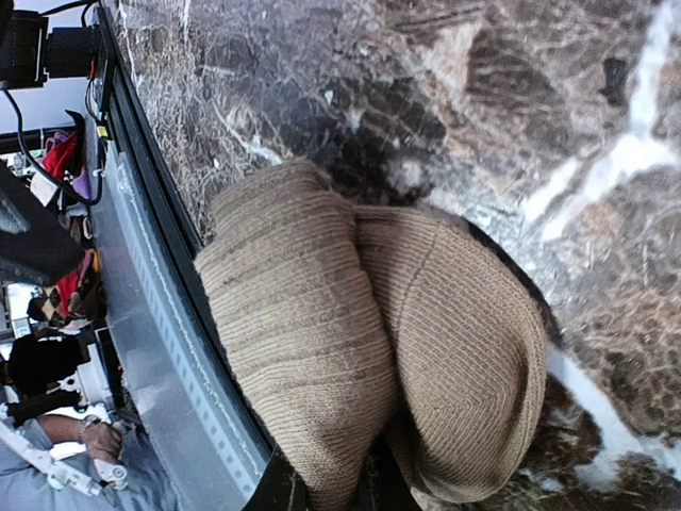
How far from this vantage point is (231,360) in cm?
7.9

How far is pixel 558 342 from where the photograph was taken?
0.06 meters

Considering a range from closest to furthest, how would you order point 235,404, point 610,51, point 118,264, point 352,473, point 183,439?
point 610,51, point 352,473, point 235,404, point 183,439, point 118,264

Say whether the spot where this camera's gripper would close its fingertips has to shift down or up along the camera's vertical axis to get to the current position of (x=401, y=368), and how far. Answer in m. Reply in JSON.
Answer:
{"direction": "up", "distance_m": 0.030}

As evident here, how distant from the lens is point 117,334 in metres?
0.49

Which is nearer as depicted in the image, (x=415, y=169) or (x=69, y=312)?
(x=415, y=169)

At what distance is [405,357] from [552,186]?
1.66 inches

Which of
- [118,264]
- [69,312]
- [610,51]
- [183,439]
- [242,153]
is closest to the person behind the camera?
[610,51]

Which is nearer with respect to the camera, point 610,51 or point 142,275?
point 610,51

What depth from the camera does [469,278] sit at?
0.07 meters

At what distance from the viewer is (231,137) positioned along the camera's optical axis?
13.1cm

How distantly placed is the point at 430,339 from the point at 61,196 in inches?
24.26

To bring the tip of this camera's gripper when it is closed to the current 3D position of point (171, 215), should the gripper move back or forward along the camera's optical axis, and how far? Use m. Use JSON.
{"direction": "forward", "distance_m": 0.103}

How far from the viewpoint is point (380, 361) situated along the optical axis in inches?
2.65

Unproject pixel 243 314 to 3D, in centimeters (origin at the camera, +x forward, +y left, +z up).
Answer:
(7.5, 1.8, -1.2)

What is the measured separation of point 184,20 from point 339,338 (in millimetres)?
179

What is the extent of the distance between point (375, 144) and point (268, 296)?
43mm

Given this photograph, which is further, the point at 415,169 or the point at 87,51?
the point at 87,51

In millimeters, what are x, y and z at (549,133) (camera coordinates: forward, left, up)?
(54, -39, 21)

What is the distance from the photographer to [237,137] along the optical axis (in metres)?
0.13

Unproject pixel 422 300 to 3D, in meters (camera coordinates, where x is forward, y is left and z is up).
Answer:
(0.068, -0.018, -0.009)

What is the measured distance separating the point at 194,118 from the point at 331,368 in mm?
139

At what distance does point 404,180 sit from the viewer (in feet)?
0.26

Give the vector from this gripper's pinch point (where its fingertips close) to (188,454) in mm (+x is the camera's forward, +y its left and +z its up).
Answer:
(200, 135, -136)

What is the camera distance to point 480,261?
0.07 meters

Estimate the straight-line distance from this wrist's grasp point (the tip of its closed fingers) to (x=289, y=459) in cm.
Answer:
3.2

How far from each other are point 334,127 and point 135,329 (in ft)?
1.13
